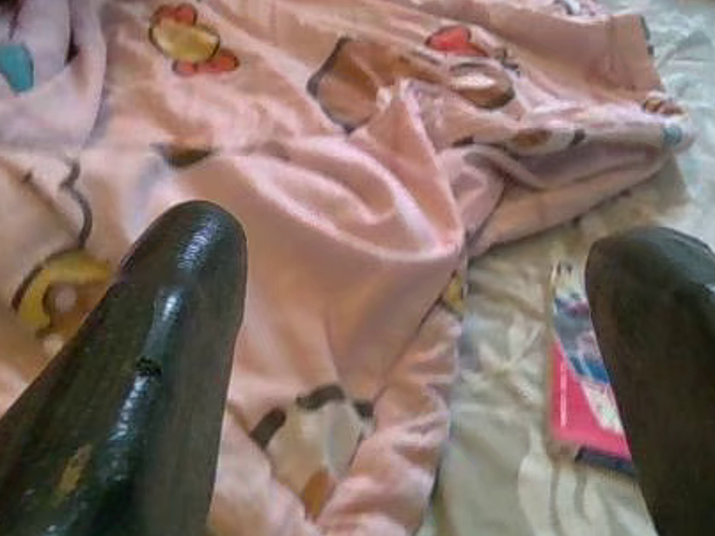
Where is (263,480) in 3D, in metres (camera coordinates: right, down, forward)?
(-0.044, 0.099, 0.344)

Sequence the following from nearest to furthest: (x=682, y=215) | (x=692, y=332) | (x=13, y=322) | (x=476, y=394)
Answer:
(x=692, y=332)
(x=13, y=322)
(x=476, y=394)
(x=682, y=215)

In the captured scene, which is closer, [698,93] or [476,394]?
[476,394]

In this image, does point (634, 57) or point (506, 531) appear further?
point (634, 57)

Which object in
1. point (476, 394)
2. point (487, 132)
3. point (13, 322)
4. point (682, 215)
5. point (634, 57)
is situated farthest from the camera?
point (634, 57)

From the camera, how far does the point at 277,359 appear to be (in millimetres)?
379

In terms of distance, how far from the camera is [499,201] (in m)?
0.540

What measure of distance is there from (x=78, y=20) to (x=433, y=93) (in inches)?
12.75

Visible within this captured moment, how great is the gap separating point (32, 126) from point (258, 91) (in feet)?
0.701

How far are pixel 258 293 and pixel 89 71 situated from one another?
28.3cm

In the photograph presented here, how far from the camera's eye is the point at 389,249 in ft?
1.352

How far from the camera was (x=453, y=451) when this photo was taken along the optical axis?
1.332 feet

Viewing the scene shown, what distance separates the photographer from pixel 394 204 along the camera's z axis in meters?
0.426

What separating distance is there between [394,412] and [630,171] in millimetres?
340

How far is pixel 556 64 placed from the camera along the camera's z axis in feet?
2.459

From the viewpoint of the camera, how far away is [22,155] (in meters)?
0.364

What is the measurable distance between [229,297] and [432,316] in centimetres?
32.6

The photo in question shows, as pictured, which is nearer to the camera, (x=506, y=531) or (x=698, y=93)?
(x=506, y=531)

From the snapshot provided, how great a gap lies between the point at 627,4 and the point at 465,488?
0.817 m

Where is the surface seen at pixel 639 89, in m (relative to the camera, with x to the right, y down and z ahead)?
(0.292, -0.183, 0.726)

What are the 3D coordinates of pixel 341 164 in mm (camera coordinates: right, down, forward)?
(-10, -65, 453)

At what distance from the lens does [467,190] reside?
1.681ft

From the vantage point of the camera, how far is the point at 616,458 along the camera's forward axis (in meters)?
0.409
